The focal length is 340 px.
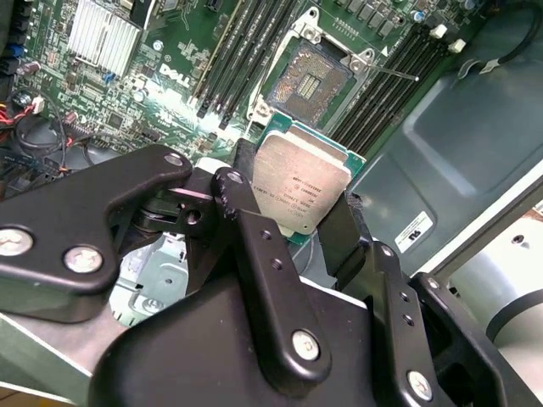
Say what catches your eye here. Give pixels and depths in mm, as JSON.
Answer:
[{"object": "cpu", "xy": [302, 190], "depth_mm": 147}]

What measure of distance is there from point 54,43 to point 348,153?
0.852 feet

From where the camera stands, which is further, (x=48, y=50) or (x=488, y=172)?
(x=48, y=50)

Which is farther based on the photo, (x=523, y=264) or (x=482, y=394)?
(x=523, y=264)

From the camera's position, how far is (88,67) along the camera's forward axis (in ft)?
0.90

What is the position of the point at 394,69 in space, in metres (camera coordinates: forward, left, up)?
(0.278, -0.103, 0.110)

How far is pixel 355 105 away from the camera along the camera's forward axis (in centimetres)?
29.3

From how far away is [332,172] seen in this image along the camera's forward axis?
143 millimetres

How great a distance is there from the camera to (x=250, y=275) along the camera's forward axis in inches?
2.92

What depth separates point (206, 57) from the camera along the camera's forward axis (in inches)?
10.71

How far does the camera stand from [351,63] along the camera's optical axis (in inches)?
10.74

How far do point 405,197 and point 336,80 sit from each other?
0.370 ft

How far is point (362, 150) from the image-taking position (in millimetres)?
314

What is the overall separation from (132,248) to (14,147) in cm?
27.0

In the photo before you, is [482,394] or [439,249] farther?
[439,249]

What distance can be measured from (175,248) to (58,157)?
0.461ft

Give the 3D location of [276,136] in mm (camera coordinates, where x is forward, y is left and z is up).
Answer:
(135, -2, 26)

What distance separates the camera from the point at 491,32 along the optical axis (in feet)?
0.82
